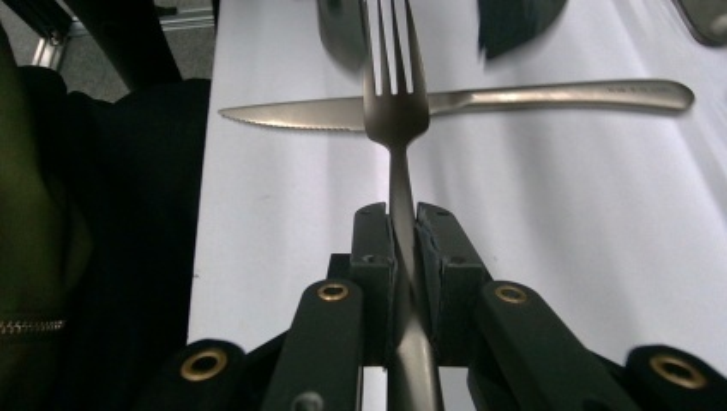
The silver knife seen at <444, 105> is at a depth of 0.187 m.
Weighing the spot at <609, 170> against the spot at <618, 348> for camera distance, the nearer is the spot at <618, 348>.
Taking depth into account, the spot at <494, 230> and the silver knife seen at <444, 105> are 0.068 m apart.
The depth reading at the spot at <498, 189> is 0.172 m.
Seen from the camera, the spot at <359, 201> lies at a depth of 0.172 m.
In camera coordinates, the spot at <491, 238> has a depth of 0.163 m.
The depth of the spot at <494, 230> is 0.164 m.
